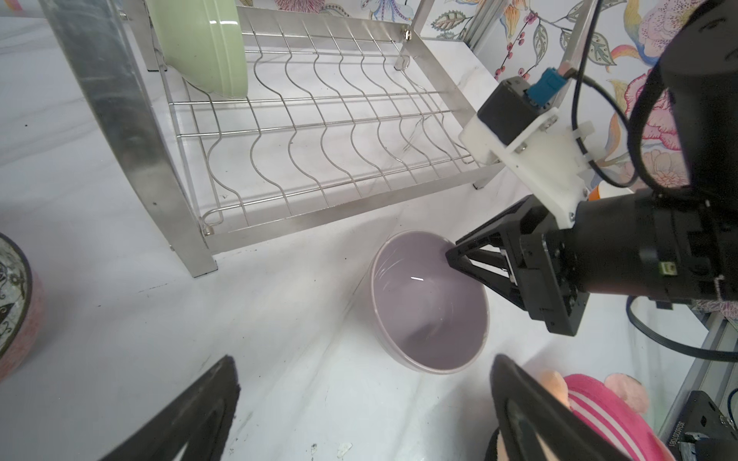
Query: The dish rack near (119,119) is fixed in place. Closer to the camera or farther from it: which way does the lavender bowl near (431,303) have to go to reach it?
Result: closer
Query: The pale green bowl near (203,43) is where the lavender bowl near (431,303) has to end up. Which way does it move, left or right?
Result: left
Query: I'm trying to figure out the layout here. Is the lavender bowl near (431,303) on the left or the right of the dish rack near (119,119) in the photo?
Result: right
